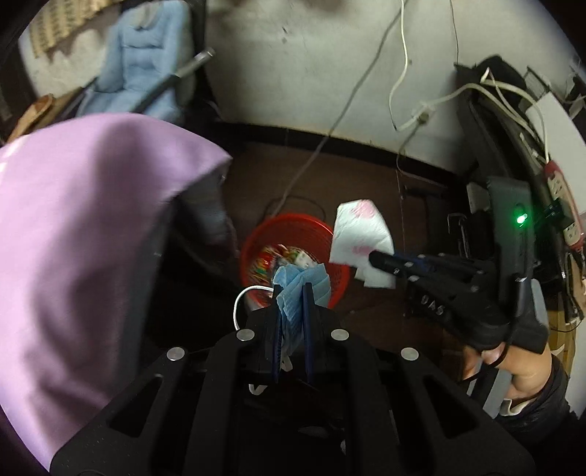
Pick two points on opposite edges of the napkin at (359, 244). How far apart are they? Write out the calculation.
Actual span ≈ 6.2 cm
Opposite edges: (331, 244), (393, 244)
Span in the image = 393 - 331 = 62 px
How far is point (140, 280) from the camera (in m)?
0.143
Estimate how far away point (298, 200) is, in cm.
97.2
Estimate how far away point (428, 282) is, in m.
0.139
